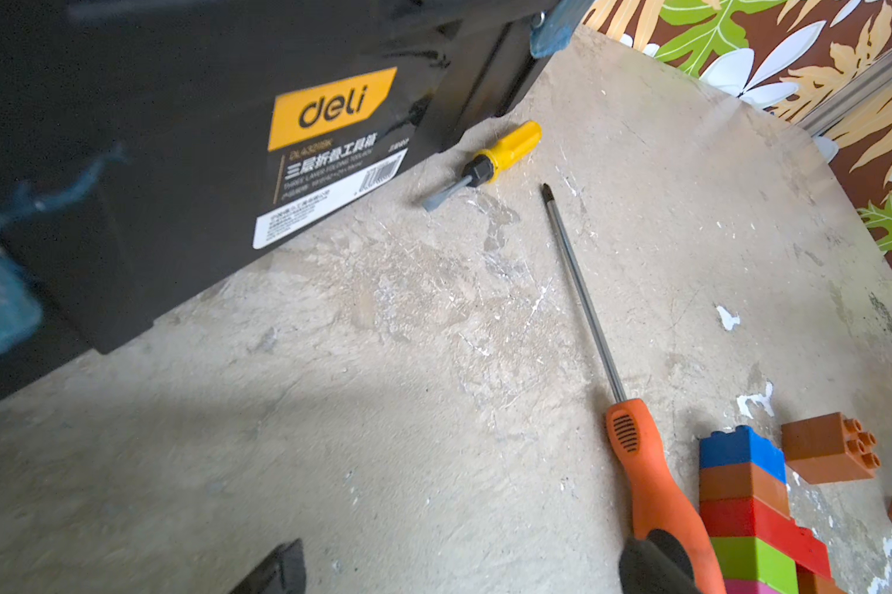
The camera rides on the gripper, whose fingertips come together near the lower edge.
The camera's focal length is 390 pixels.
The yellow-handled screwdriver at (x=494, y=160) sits 20.9 centimeters from the gripper's fingertips.
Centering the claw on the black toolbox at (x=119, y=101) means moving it 5.6 centimeters left and 9.2 centimeters up.
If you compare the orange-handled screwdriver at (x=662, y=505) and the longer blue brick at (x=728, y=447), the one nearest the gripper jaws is the orange-handled screwdriver.
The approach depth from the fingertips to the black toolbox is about 1.0 centimeters.
